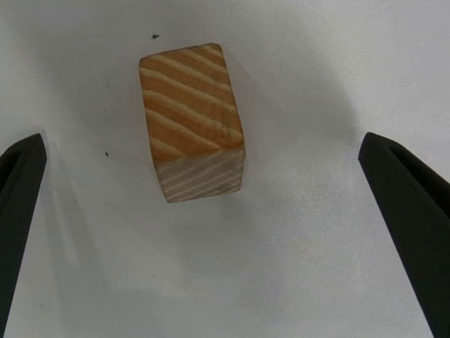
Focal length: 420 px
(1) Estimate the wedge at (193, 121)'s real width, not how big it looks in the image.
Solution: roughly 0.025 meters
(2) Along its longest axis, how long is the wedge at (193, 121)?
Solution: I make the wedge at (193, 121) about 0.047 meters.
